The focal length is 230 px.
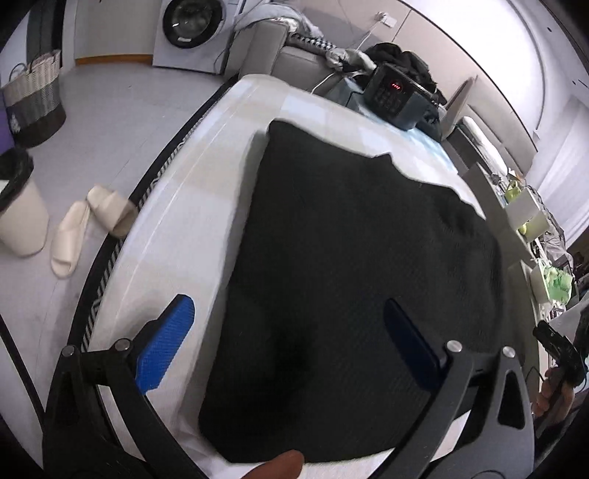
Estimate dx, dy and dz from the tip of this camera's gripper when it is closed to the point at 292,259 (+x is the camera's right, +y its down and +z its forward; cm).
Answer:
(0.3, -1.2, 6.1)

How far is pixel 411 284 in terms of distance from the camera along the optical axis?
8.83 inches

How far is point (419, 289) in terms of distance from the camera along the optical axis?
0.738 feet

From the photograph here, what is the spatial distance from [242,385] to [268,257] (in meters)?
0.101

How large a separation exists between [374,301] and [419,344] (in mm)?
134

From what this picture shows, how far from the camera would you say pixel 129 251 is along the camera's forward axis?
0.513 ft

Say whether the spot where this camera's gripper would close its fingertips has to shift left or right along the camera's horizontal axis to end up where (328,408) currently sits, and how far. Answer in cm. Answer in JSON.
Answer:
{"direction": "right", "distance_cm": 2.8}

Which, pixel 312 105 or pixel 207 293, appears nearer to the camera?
pixel 207 293

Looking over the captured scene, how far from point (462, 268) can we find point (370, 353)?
0.788 feet

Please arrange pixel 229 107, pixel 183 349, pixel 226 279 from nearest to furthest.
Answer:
1. pixel 183 349
2. pixel 226 279
3. pixel 229 107

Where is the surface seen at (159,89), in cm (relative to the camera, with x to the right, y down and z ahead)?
(-98.2, -108.8, 125.8)

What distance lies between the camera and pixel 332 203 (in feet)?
0.805

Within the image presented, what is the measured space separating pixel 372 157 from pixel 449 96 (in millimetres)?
3112

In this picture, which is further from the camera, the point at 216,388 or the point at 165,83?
the point at 165,83

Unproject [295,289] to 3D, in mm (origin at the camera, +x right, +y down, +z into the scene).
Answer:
(5, 45, 177)

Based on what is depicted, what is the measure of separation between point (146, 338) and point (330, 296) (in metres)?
0.149

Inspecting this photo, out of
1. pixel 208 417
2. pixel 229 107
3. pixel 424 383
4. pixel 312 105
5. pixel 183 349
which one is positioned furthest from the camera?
pixel 312 105

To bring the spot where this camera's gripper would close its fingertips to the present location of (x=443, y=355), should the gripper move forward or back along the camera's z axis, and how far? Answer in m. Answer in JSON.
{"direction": "back", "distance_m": 0.074}

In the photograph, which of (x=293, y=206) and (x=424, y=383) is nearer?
(x=424, y=383)

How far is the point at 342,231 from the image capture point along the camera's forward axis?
231mm

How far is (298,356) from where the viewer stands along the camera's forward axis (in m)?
0.145

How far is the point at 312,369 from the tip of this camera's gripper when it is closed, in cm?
6.6

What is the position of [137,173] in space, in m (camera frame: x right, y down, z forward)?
(-0.686, -0.268, 0.832)

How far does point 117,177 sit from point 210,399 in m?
1.053

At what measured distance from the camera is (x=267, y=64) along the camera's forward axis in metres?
1.253

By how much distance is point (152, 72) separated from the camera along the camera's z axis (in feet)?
4.575

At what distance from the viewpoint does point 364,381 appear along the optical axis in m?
0.146
